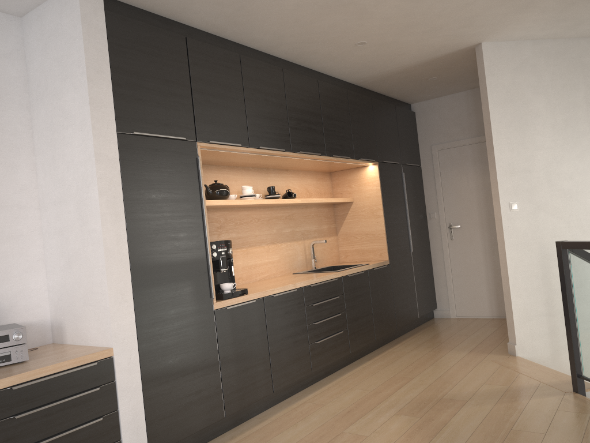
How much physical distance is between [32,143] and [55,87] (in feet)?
1.29

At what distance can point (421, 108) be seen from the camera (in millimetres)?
6385

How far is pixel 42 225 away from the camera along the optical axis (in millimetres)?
3029

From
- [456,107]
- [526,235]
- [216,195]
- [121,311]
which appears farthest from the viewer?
[456,107]

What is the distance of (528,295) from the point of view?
4.38m

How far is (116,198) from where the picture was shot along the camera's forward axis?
109 inches

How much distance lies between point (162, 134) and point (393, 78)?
293 cm

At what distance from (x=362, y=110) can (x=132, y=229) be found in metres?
3.12

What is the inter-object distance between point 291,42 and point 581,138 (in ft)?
8.84

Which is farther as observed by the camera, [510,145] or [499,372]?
[510,145]

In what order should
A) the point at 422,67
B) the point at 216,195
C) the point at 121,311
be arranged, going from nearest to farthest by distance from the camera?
the point at 121,311, the point at 216,195, the point at 422,67

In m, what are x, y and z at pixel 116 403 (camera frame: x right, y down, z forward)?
(-0.93, 0.95, 2.66)

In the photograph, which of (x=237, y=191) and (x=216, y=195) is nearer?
(x=216, y=195)

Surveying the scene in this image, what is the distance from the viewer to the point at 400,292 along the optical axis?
18.2 feet

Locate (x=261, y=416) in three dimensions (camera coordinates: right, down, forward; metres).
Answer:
(-0.23, 1.36, 3.56)

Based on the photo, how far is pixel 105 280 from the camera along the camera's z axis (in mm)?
2689

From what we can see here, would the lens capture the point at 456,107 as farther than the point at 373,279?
Yes

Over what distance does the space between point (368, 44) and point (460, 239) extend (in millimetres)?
2964

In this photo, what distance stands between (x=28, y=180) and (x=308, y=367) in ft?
7.94

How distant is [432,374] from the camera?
4103 mm

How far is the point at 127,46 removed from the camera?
2.94 metres

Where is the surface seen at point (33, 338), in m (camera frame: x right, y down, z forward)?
(-1.50, 0.67, 2.93)

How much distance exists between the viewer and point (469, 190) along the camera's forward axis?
6.09 metres
